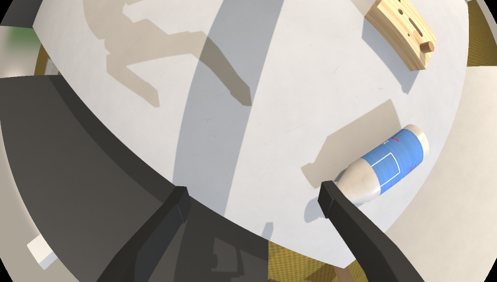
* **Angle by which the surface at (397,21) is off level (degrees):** 0°
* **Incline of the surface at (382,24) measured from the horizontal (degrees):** 90°
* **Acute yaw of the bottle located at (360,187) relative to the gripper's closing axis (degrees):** 27°
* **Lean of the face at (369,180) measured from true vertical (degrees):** 58°
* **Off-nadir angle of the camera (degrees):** 14°
